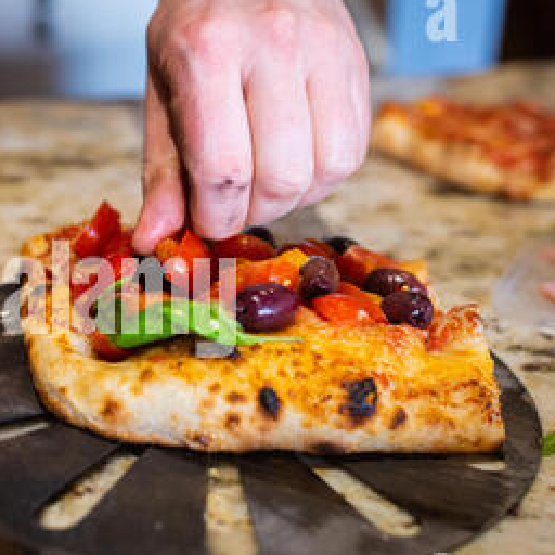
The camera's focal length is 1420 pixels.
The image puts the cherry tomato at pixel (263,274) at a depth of 22.3 in.
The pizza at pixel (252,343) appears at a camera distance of 21.1 in.
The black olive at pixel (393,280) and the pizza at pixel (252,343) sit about 2.9 in from each other.
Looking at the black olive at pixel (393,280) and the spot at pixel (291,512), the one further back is the black olive at pixel (393,280).
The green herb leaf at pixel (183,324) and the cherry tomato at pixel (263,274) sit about 2.3 in from each other.
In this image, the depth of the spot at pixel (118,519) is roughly 18.8 in.
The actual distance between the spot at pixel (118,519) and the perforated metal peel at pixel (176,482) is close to 1.3 in.
